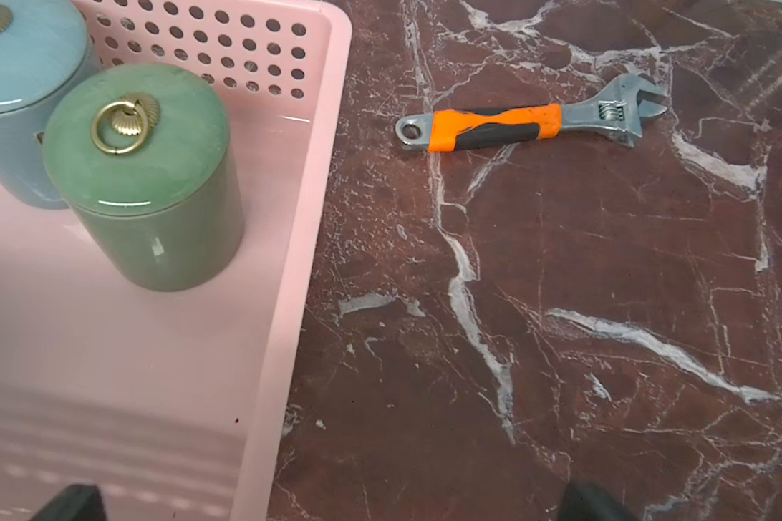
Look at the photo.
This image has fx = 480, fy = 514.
[request] If the next step is grabbing the green tea canister, which way, left or right in the camera image, should the gripper head?
[reply] left
[request] If the gripper moves right in the camera's view, relative to the green tea canister is it heading away from it or toward it?
[reply] away from it
